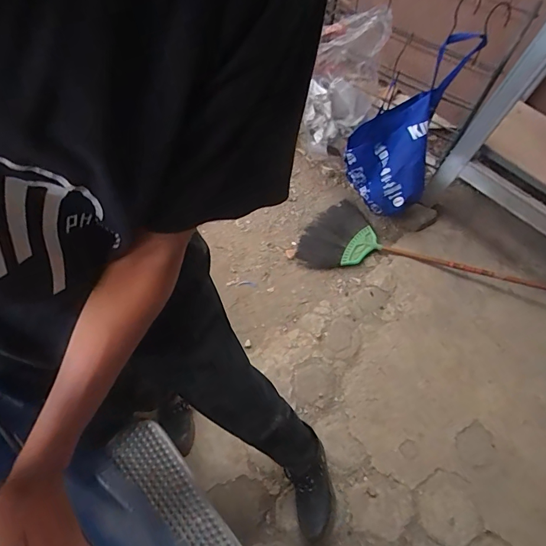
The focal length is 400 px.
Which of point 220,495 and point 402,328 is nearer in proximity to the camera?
point 220,495

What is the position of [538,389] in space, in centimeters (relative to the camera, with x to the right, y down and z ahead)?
(92.9, 40.9, 139.3)

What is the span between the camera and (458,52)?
1.244m

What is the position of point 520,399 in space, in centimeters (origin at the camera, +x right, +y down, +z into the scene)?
(83.0, 42.3, 133.3)

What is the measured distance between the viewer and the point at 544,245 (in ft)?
4.953

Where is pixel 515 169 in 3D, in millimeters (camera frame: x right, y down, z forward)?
(835, -355, 1368)

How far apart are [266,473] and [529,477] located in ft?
2.611

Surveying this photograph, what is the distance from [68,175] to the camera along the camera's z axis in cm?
25.5

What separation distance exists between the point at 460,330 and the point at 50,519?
139.0 cm

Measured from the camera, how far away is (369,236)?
5.330ft

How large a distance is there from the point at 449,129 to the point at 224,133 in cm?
168.5

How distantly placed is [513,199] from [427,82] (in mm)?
511

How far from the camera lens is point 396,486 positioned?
3.819 feet

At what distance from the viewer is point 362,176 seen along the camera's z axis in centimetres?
152.8

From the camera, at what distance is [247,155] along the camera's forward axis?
11.37 inches

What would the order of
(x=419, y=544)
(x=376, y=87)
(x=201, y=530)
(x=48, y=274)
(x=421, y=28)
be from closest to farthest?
(x=48, y=274) < (x=201, y=530) < (x=419, y=544) < (x=421, y=28) < (x=376, y=87)

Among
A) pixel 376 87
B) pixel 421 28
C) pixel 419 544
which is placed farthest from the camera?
pixel 376 87

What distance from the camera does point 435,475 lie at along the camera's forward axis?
1186 millimetres

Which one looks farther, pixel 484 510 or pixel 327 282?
pixel 327 282

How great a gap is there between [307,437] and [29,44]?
40.85 inches

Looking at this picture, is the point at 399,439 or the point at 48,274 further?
the point at 399,439

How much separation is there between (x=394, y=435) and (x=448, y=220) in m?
0.894

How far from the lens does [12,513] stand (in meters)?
0.352
